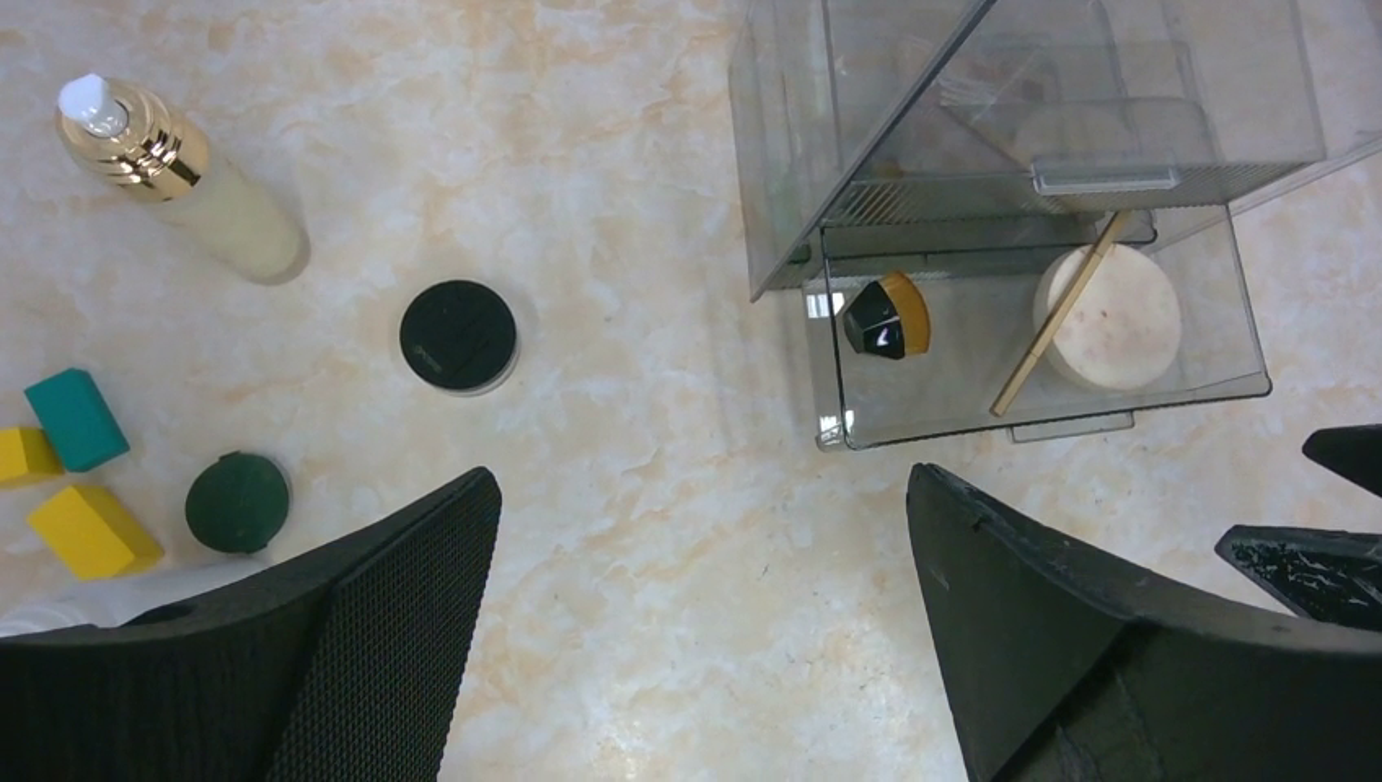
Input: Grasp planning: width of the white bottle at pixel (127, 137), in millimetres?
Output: 38 millimetres
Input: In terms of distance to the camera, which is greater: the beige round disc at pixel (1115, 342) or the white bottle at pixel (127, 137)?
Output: The beige round disc
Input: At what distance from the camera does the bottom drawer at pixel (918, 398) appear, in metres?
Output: 0.450 metres
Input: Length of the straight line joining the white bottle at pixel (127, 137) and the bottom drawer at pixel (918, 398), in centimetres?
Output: 41.5 centimetres
